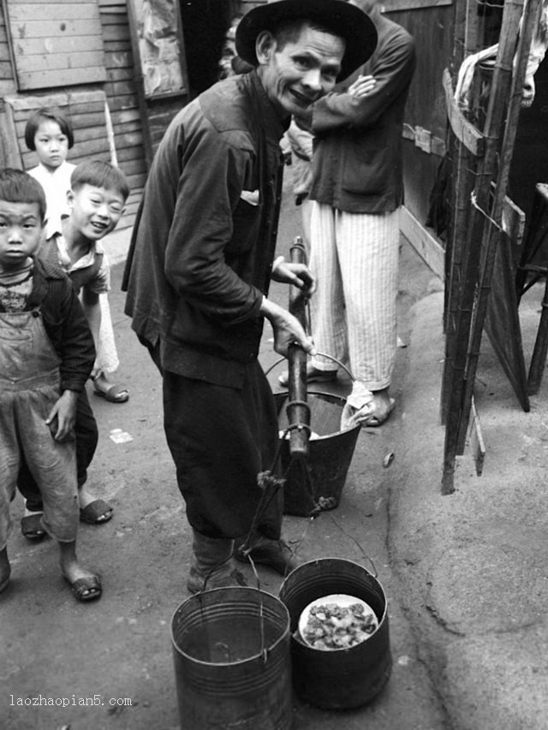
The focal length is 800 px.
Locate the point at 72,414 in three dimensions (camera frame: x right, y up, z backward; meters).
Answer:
(-0.86, -0.21, -3.41)

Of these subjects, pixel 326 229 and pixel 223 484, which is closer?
pixel 223 484

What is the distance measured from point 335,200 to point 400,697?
9.64ft

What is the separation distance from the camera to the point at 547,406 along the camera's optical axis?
4.34 metres

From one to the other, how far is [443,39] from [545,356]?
3.93 meters

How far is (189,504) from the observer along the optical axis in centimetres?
321

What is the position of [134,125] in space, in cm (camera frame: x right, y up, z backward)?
(-172, 295, -989)

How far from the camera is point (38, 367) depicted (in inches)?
133

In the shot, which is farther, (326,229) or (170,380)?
(326,229)

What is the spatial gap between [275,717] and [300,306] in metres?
1.58

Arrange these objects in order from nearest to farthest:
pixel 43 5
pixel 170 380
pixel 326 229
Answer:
pixel 170 380 < pixel 326 229 < pixel 43 5

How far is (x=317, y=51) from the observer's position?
103 inches

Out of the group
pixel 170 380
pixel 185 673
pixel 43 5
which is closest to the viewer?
pixel 185 673

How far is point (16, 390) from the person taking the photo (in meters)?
3.33

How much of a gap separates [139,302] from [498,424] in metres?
2.13

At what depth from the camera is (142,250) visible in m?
3.01

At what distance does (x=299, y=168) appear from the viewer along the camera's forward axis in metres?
6.32

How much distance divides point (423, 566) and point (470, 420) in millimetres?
759

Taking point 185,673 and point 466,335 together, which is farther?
point 466,335

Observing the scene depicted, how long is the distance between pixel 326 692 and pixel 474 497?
4.21ft

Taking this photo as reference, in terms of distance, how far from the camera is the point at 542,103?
19.3ft

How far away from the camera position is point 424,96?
8023 mm

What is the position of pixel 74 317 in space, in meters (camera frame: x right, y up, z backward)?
(-0.84, 0.20, -3.41)
